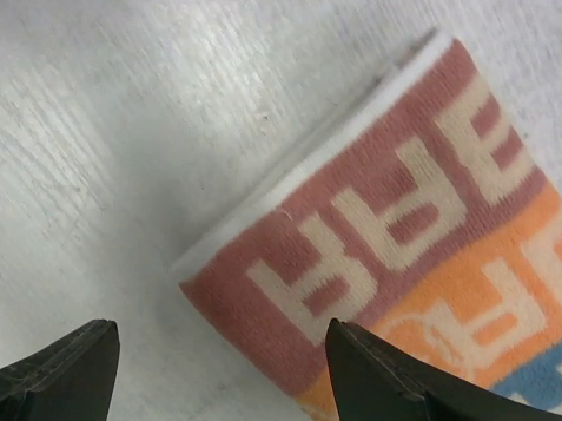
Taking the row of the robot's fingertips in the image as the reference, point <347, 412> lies below it.
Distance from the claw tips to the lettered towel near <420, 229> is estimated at 8.2 cm.
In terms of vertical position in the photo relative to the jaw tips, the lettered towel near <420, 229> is further up.
